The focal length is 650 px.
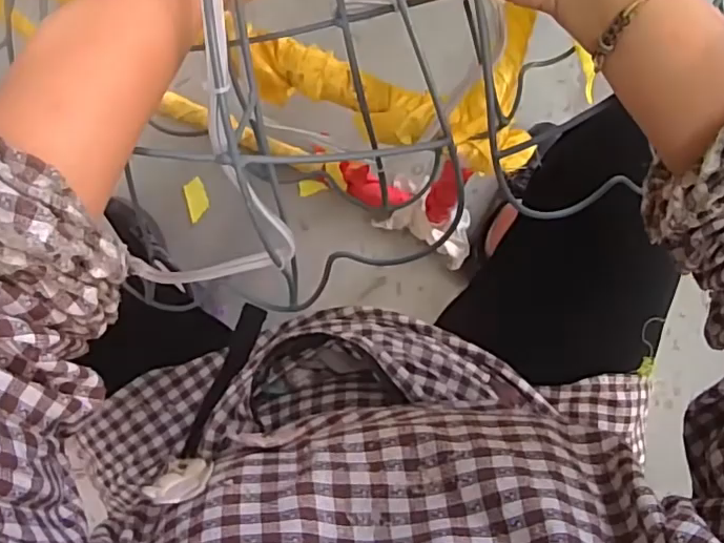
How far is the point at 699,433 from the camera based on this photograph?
12.57 inches

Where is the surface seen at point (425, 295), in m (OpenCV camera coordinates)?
(0.098, 0.038, 0.996)

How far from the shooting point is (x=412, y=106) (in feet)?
1.592

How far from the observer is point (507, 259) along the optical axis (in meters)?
1.610

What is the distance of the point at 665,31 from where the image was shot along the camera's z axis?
24.7 cm

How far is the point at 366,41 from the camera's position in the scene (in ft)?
3.225

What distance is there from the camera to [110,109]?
25.0 centimetres

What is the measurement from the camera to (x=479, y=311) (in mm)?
1643

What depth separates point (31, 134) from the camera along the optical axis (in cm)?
23.5

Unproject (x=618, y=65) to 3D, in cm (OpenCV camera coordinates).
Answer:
(12.1, -9.0, 27.3)

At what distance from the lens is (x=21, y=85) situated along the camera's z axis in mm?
237
